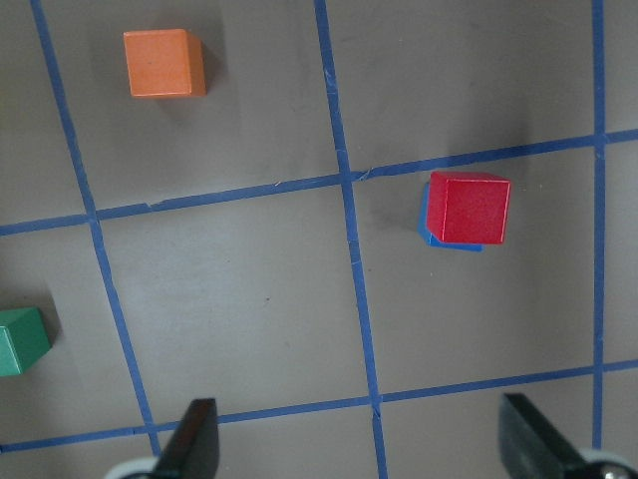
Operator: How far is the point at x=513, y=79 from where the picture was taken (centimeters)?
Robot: Estimated at 41.3 cm.
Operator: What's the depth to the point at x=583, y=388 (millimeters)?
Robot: It's roughly 493 mm from the lens.
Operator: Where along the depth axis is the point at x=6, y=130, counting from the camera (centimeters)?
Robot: It's 42.4 cm away.
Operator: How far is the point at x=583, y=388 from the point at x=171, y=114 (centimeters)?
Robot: Close to 50.2 cm.
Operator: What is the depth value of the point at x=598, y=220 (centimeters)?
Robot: It's roughly 44.6 cm from the lens.
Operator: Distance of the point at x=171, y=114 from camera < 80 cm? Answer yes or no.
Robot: yes
